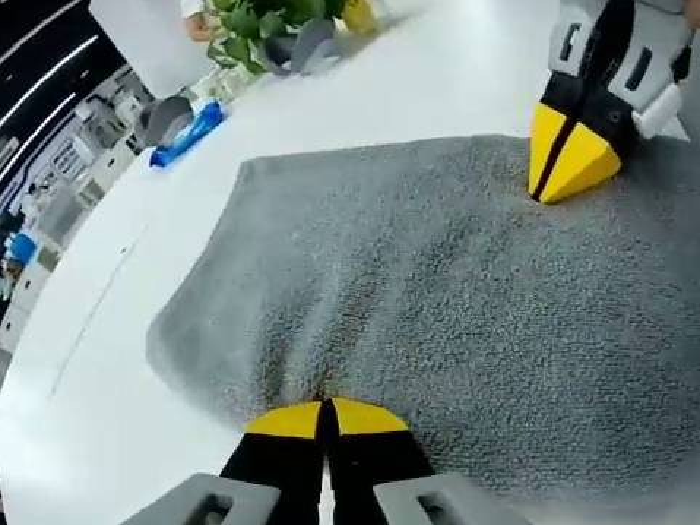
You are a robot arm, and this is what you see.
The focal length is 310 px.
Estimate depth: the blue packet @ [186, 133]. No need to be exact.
About 19 inches
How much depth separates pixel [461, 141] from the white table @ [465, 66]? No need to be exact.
About 4 inches
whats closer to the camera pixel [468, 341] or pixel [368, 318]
Pixel [468, 341]
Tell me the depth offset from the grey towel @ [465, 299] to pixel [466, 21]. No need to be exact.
About 11 inches
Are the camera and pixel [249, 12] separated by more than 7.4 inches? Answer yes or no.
Yes
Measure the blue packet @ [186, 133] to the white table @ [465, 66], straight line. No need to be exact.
About 19 inches
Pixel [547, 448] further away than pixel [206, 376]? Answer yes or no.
No
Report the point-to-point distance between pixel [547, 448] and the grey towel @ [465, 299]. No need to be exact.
About 3 inches
